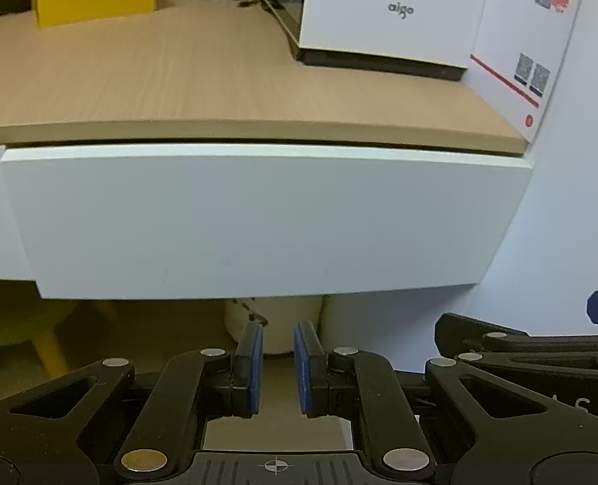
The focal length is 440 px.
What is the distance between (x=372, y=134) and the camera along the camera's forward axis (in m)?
0.35

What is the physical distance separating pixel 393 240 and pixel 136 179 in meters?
0.24

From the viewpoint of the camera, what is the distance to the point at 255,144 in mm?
345

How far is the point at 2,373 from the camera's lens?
34.97 inches

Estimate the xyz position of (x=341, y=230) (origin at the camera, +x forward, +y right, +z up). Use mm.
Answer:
(409, 40, 11)

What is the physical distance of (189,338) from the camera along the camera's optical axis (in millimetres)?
1071

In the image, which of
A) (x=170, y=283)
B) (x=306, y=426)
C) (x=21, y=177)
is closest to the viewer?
(x=21, y=177)

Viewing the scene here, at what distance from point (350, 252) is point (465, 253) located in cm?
13.1

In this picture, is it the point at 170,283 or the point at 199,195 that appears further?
the point at 170,283

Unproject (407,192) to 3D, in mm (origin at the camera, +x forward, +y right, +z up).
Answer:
(392, 98, 45)

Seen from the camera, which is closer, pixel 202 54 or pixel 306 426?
pixel 202 54

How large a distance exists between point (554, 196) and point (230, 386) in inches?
14.52

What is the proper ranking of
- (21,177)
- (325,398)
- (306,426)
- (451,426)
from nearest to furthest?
1. (451,426)
2. (325,398)
3. (21,177)
4. (306,426)

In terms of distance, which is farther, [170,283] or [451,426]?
[170,283]

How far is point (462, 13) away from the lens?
16.70 inches

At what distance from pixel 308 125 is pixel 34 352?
0.99 m

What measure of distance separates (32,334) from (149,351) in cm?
34.4

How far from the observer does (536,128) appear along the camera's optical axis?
36.5 cm

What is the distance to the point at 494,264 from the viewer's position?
0.46 meters

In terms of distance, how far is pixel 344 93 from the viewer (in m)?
0.39

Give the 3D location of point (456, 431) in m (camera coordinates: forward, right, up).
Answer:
(0.072, 0.029, -0.034)

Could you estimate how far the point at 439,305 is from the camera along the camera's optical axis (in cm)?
57.2

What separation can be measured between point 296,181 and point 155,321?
2.809 ft
